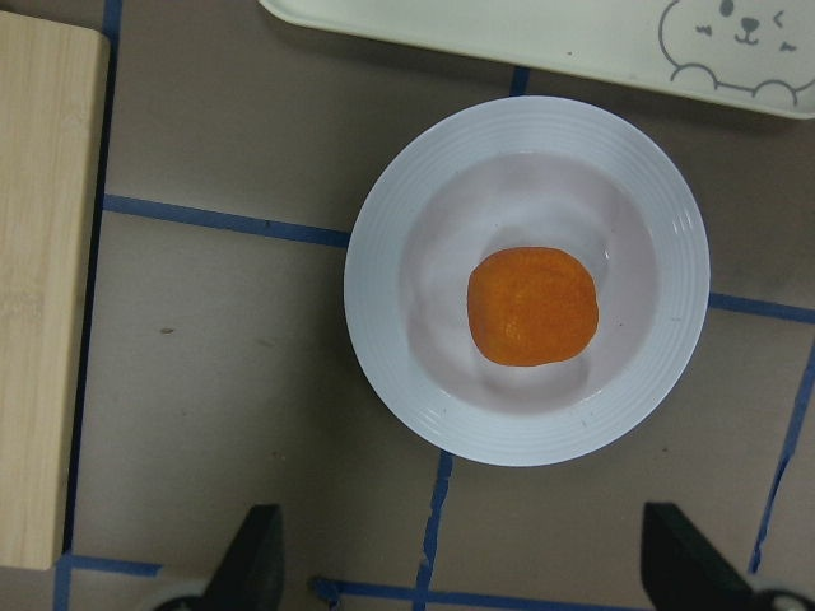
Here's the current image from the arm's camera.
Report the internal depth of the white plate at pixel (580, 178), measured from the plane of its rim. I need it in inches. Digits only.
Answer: 1.1
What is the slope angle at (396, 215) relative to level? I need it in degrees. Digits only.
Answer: 19
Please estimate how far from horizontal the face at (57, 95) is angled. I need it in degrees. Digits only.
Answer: 0
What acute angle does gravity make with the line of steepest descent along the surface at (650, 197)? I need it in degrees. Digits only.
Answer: 76
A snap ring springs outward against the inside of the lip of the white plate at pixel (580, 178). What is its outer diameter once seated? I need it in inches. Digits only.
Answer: 8.0
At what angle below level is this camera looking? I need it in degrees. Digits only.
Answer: 80
